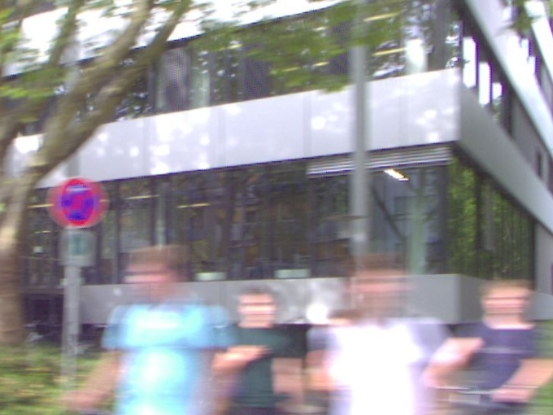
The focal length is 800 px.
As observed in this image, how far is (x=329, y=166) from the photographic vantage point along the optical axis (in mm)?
21959

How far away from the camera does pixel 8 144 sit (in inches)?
434

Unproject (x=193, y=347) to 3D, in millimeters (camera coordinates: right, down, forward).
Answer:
(-456, 745, 4383)

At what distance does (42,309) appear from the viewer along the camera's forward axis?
25.2 metres

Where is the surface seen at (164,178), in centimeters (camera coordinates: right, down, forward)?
(-335, -84, 2400)

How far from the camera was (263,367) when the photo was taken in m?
6.10

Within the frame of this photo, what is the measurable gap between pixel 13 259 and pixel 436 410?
26.0ft

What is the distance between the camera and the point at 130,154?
2424cm

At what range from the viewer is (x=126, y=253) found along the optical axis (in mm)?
25233

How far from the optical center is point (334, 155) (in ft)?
71.5

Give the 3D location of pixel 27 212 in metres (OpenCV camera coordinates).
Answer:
(-3.29, 0.03, 10.29)

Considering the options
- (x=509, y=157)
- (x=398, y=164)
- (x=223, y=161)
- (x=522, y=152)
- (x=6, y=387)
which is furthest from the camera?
(x=522, y=152)

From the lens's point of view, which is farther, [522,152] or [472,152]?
[522,152]

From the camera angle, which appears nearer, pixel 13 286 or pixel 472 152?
pixel 13 286

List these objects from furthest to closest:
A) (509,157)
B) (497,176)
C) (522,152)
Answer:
1. (522,152)
2. (509,157)
3. (497,176)

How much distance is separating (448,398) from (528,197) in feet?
101

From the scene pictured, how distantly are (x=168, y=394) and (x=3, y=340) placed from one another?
6952 millimetres

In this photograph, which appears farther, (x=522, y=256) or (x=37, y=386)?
(x=522, y=256)

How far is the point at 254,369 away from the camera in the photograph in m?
6.09

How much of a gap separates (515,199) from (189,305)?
28.0m

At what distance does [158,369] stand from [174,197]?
67.8 ft

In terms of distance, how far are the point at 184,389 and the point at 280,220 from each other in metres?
27.1

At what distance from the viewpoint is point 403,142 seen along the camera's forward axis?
21.1 m
